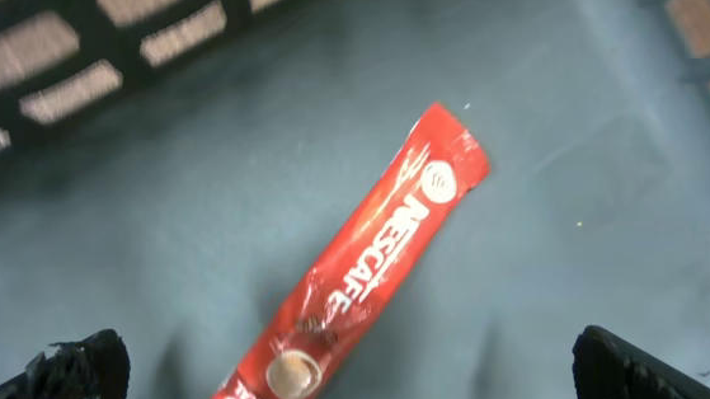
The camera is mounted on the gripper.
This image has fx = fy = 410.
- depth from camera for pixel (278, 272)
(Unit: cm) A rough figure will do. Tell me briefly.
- The camera sees pixel (278, 272) at a depth of 14cm.
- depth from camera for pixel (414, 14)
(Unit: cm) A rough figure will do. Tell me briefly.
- The camera sees pixel (414, 14) at a depth of 16cm.
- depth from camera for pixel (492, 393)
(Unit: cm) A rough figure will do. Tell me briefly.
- The camera sees pixel (492, 393) at a depth of 15cm.
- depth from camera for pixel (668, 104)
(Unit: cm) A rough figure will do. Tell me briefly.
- The camera sees pixel (668, 104) at a depth of 16cm.
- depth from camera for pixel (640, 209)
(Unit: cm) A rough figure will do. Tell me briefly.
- The camera sees pixel (640, 209) at a depth of 16cm.
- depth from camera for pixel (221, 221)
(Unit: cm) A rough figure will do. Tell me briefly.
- The camera sees pixel (221, 221) at a depth of 14cm.
